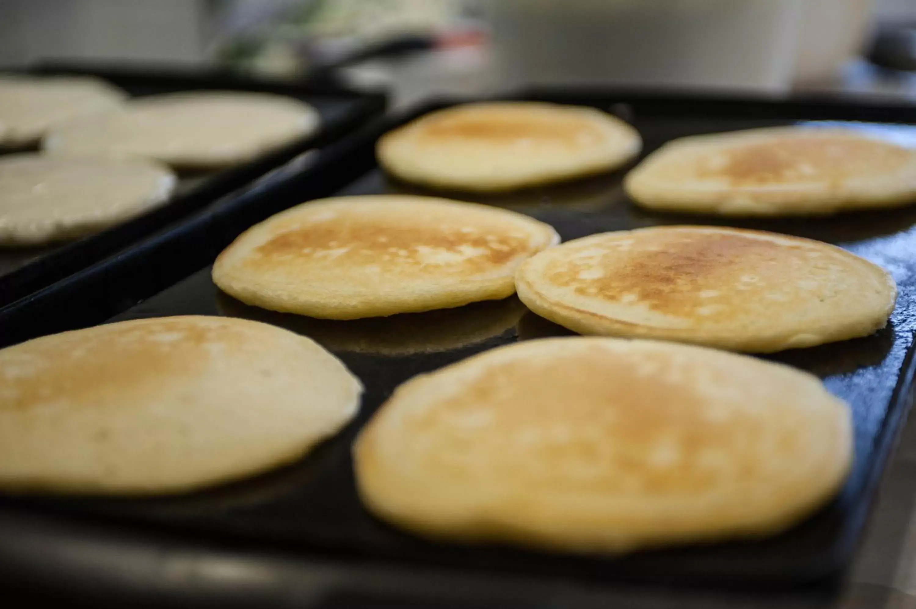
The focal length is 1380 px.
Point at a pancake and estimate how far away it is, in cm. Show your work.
Pixel: (603, 447)
Opposite edges: (354, 454), (852, 440)
Size in pixels = sqrt((852 - 354)**2 + (454 - 440)**2) = 498 px
Physical size ~ 11.3 cm
Distance from the camera = focal length * physical size / size in pixels = 1380 * 11.3 / 498 = 31.3 cm
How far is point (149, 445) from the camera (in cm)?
32.6
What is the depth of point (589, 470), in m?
0.303
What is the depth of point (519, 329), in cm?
41.3
